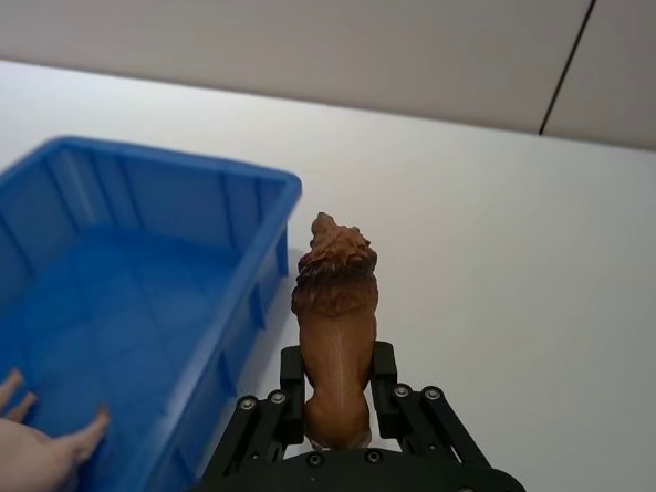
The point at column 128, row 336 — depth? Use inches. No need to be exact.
That's 10in.
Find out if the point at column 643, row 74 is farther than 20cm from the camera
yes
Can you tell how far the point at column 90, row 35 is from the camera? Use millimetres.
Somewhere near 518mm.
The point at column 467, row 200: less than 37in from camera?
yes
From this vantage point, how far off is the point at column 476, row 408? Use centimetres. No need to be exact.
Maybe 25cm.
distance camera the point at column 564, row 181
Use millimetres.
Looks like 413mm.
